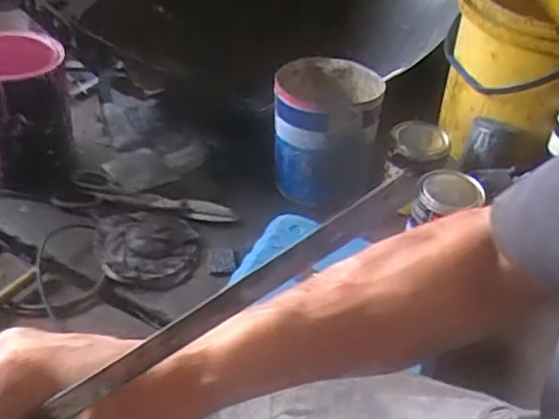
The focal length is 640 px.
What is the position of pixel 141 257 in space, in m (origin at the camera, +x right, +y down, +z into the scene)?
(-0.195, 0.067, 0.922)

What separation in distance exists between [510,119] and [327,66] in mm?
327

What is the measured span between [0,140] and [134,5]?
36.5cm

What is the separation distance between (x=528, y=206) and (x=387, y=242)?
0.275ft

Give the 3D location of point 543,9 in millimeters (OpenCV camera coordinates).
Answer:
(463, -351, 1108)

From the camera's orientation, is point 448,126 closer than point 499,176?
No

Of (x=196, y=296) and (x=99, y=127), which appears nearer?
(x=196, y=296)

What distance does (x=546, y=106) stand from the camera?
41.32 inches

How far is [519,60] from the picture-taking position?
3.202 feet

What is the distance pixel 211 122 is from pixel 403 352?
80.2cm

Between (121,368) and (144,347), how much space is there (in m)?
0.012

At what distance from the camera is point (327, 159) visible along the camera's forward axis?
99.6cm

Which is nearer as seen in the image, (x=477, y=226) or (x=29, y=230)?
(x=477, y=226)

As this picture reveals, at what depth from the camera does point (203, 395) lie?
0.296 m

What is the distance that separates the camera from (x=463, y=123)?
3.692 ft

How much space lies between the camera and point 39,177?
100.8 centimetres

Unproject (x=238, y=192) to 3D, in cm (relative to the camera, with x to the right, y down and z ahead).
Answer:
(-6.6, -2.8, 105.6)

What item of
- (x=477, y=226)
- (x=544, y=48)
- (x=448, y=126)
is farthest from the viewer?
(x=448, y=126)

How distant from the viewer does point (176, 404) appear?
288mm

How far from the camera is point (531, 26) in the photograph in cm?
96.2

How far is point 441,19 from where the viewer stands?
1.245m

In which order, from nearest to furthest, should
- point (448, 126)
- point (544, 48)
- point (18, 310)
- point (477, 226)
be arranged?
point (477, 226), point (18, 310), point (544, 48), point (448, 126)

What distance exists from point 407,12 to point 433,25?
59 millimetres
